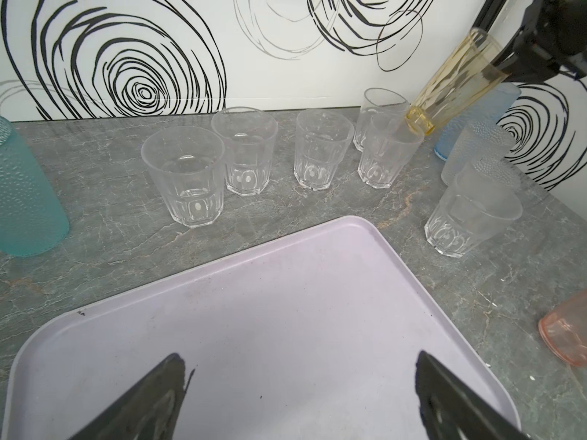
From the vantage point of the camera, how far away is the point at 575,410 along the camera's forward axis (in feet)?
0.79

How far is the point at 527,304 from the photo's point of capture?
31.4 centimetres

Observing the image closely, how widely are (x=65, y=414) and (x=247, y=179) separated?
0.27 m

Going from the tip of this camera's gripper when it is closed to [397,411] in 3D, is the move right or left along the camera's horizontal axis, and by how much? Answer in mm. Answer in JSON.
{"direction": "right", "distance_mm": 94}

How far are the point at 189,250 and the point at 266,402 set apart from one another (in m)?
0.17

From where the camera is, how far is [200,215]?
12.22 inches

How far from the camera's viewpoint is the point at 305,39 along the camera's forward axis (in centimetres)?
50.8

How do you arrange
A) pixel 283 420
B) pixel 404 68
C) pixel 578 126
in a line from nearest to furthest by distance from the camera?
pixel 283 420, pixel 578 126, pixel 404 68

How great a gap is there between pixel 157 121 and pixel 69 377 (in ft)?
1.24

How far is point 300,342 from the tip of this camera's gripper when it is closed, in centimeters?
16.8

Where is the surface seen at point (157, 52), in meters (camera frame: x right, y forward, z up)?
(-0.237, 0.443, 0.274)

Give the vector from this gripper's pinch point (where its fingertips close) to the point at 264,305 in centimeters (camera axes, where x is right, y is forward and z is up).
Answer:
(-3.3, 17.4, -3.5)

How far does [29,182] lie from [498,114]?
64.3cm

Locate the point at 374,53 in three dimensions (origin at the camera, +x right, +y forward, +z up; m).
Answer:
(0.189, 0.573, 0.362)

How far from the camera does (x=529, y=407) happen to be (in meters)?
0.24

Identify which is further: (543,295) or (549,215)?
(549,215)

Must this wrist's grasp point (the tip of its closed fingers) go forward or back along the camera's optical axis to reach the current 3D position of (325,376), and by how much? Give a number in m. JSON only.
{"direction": "forward", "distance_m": 0.139}

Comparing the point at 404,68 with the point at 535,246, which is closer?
the point at 535,246

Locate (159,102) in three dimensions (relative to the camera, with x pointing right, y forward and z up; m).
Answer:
(-0.260, 0.491, 0.213)

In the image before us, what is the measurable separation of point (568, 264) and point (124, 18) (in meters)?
0.79

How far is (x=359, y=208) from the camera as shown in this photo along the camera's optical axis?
0.39 m

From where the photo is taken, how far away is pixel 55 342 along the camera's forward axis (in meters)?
0.22

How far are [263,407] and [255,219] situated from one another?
0.20m

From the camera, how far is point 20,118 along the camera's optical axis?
1.415 feet

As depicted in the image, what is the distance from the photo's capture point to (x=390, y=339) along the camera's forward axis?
261 millimetres

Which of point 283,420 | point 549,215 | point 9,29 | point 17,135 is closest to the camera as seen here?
point 283,420

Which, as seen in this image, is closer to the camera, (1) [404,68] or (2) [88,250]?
(2) [88,250]
